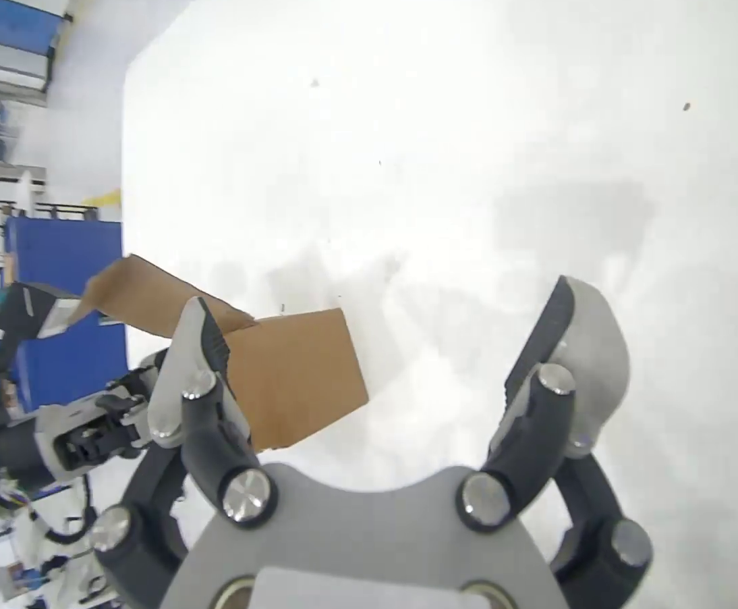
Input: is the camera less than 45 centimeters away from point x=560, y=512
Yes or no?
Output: yes
